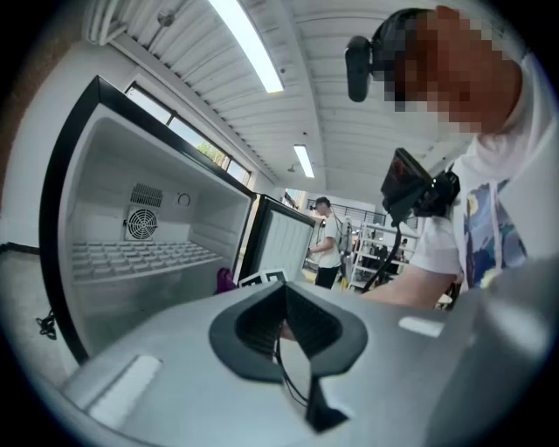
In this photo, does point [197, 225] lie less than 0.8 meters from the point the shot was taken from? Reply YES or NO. YES
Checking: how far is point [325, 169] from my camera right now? 2.94 meters
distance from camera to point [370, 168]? 2.33 meters
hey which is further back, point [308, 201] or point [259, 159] Point [308, 201]
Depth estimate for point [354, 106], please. 1.19 meters
